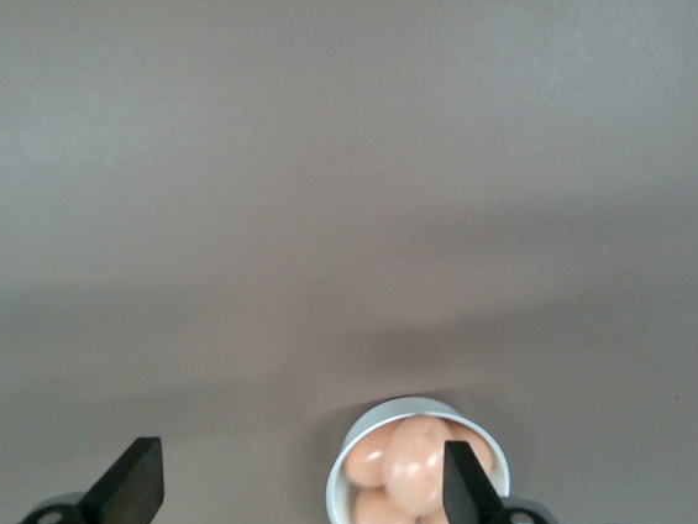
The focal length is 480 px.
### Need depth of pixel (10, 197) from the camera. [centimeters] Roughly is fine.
30 cm

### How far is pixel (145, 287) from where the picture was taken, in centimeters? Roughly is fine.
32 cm

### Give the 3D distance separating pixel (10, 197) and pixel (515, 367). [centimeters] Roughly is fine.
36 cm

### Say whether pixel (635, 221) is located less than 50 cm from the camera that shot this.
Yep

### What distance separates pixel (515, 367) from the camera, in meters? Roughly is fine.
0.34 m

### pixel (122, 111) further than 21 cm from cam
Yep

